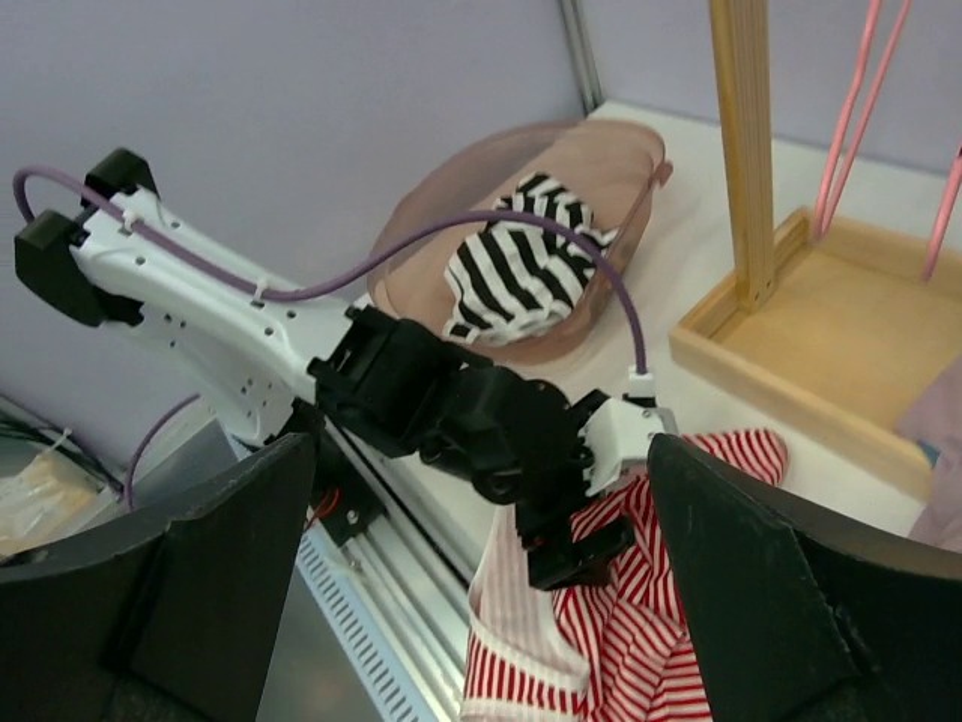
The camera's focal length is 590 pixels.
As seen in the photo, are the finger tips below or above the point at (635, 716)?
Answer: above
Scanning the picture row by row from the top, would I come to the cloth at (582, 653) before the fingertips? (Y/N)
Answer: N
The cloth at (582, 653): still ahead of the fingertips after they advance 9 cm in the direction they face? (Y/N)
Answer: N
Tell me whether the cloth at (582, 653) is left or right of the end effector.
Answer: right
